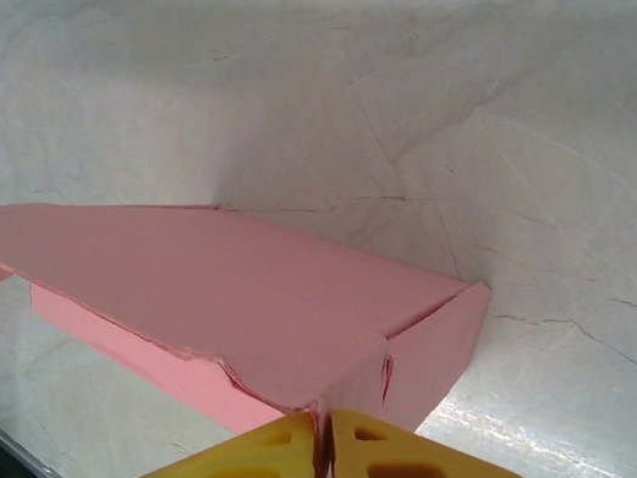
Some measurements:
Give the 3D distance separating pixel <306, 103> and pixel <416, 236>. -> 8.3cm
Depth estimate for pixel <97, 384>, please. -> 34.4cm
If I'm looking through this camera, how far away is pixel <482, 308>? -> 19.2cm
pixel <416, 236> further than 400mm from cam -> no
